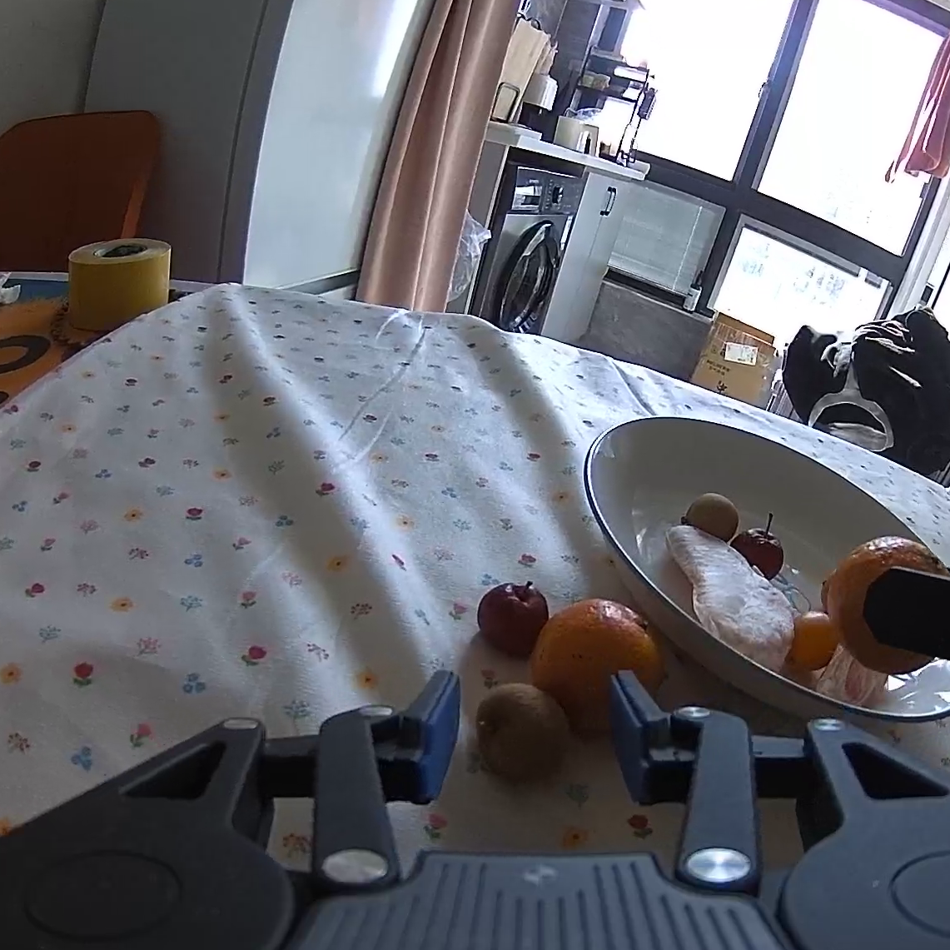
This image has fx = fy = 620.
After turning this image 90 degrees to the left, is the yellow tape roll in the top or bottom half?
bottom

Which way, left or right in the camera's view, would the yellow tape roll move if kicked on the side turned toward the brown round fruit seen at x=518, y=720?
left

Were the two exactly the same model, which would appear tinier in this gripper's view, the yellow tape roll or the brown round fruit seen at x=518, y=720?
the yellow tape roll

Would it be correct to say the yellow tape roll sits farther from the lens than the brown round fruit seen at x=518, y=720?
yes

